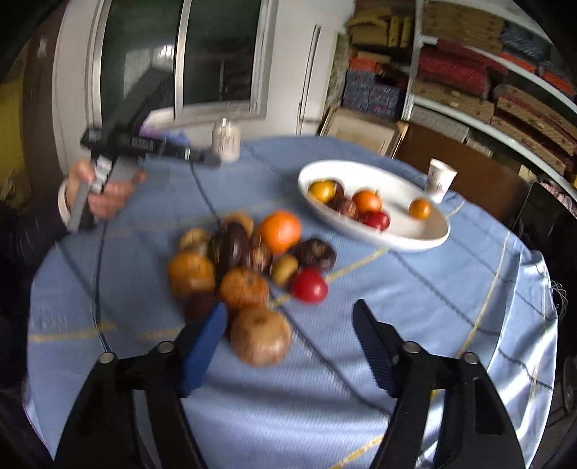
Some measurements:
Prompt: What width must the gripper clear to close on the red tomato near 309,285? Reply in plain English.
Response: From the image, the width of the red tomato near 309,285 is estimated at 3.1cm.

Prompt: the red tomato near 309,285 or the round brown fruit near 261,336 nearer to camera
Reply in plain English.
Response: The red tomato near 309,285 and the round brown fruit near 261,336 differ in depth, and the closer of them is the round brown fruit.

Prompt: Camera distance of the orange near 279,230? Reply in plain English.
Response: Relative to the camera, the orange near 279,230 sits at a depth of 22.4cm.

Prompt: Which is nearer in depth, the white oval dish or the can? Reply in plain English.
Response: Comparing how far the white oval dish and the can are from the camera, the nearer is the white oval dish.

